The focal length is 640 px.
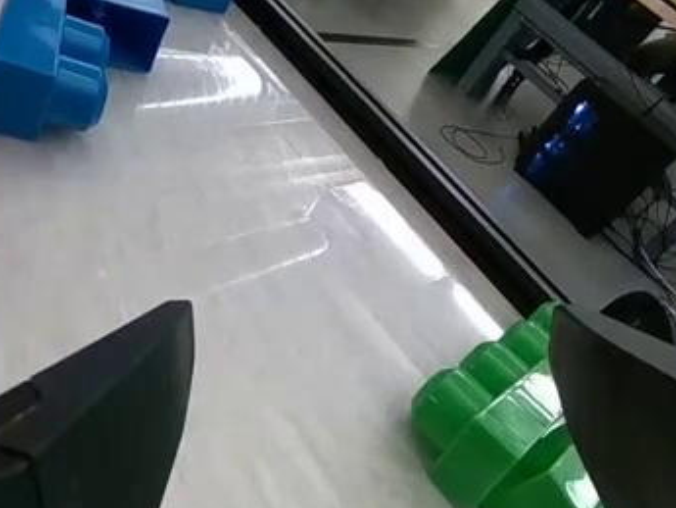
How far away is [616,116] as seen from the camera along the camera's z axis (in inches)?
101.47

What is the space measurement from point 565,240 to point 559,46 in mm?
885

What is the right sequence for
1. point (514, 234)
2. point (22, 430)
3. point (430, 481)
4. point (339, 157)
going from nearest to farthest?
point (22, 430), point (430, 481), point (339, 157), point (514, 234)

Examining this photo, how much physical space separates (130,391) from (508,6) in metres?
3.272

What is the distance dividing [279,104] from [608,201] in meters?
2.659

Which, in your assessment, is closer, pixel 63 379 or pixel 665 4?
pixel 63 379

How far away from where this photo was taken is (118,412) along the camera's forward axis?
72 mm

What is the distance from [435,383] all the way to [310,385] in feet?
0.150

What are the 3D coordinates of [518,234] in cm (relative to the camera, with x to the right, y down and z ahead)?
(68.5, -7.7, 243.3)

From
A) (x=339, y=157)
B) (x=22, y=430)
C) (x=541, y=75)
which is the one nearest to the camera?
(x=22, y=430)

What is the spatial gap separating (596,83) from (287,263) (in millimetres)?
2722

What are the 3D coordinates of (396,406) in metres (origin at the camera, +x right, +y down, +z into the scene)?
(0.022, 0.058, 0.245)

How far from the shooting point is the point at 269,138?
0.328m

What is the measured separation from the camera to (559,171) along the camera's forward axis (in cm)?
277.0

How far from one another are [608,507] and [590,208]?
288.3cm

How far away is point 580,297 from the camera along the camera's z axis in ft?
7.671

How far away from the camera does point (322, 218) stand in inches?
11.92

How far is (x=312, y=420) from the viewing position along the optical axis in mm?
221

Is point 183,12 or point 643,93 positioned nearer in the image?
point 183,12

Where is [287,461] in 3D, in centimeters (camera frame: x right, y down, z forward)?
(-1.7, 6.6, 20.5)

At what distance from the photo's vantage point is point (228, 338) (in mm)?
226

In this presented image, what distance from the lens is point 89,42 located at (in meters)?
0.253

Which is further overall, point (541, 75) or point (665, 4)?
point (541, 75)
